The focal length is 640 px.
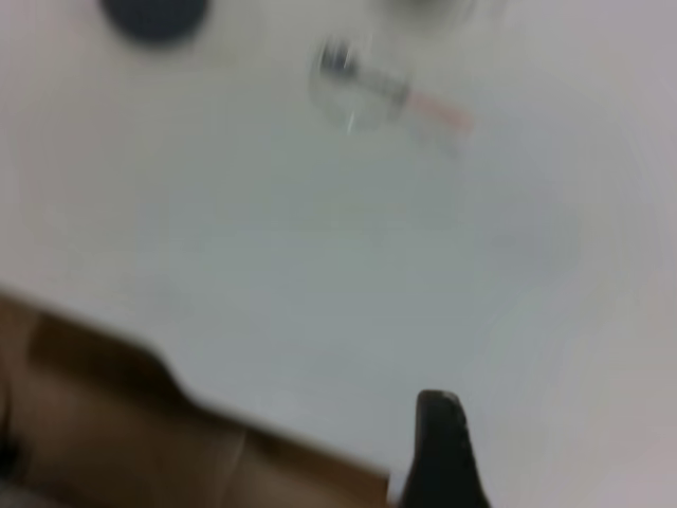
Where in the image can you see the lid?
(353,89)

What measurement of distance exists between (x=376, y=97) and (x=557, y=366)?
258 mm

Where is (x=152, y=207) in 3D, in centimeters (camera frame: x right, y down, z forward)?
(-14.2, -4.1, 50.9)

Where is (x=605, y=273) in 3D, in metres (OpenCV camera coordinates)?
(0.214, 0.011, 0.510)

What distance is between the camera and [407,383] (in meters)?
0.483

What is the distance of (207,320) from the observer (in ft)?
1.603

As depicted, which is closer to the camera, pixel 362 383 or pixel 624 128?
pixel 362 383

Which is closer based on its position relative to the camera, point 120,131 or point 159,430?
point 159,430

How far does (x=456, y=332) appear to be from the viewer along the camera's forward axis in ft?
1.621

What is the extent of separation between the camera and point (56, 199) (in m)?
0.507

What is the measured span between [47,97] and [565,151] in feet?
1.391

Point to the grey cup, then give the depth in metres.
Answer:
(154,16), 0.538 metres

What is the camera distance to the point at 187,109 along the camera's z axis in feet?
1.732

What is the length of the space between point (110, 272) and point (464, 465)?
0.442 m

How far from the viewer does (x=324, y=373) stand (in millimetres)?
482

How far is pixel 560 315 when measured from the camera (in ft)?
1.642

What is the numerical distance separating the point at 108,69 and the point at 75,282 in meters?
0.178

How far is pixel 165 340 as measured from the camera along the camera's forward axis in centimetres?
48.4
